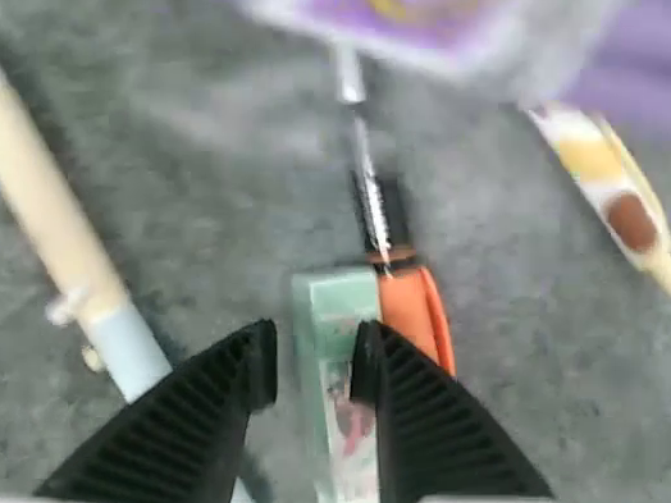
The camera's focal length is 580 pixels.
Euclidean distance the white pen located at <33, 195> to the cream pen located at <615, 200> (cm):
12.7
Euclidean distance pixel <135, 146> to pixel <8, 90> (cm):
2.9
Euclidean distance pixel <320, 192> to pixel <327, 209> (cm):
0.4
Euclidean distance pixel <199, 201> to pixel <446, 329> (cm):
6.5
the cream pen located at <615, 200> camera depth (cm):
12.9
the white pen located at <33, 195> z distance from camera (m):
0.124
